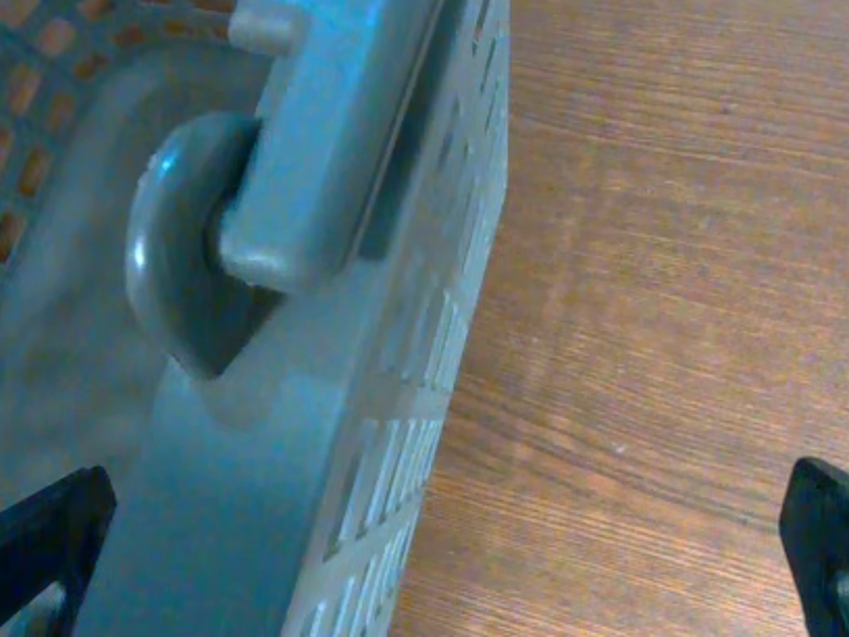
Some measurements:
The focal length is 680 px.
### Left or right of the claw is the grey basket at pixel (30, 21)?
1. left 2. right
1

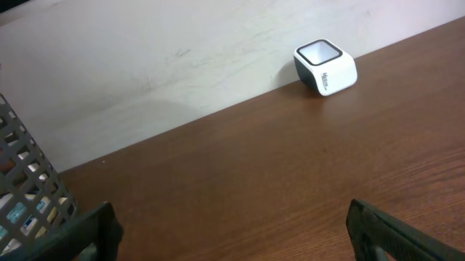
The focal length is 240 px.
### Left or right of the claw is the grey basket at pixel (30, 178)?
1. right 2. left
2

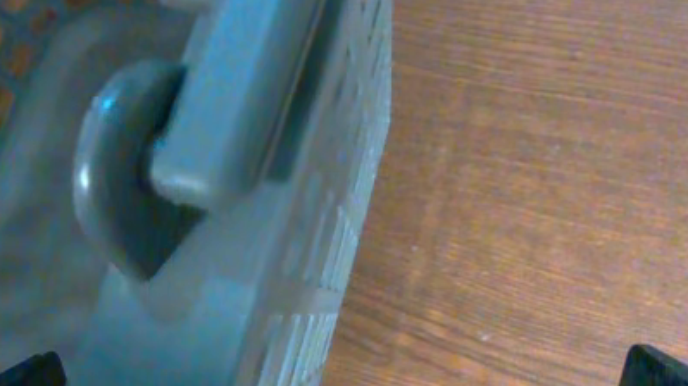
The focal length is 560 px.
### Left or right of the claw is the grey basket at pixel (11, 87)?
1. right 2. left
2

